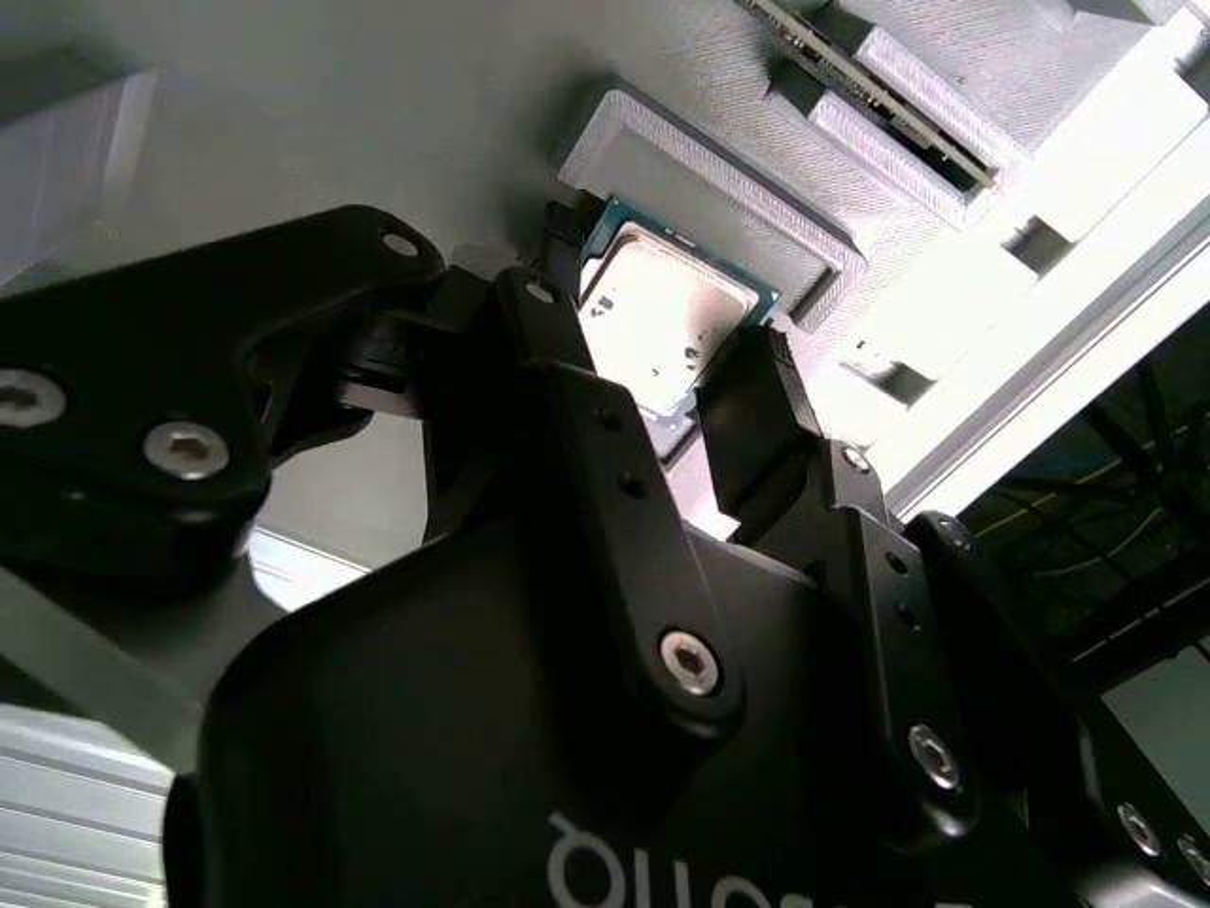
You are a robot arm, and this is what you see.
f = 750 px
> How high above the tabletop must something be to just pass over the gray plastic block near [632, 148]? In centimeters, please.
1.7
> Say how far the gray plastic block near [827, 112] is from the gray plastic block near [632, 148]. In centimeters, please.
3.3
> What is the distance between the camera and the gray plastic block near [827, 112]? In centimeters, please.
11.1
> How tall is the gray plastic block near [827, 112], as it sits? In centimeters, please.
3.0
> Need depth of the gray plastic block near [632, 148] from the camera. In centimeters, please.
12.8
